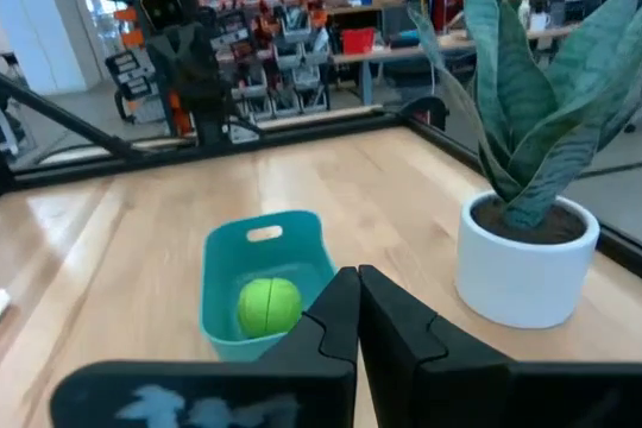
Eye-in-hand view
Prompt: Should you shift left or right to be lined up with the green fruit seen at x=269, y=304?
(1) left (2) right
Response: 1

Prompt: Test item: indicate whether the tupperware seen at x=221, y=268 is located left or right of the gripper.
(1) left (2) right
Response: 1

Prompt: Looking down the gripper's axis, how far ahead of the tips is the tupperware seen at x=221, y=268?
(1) 98 mm (2) 214 mm
Response: 2

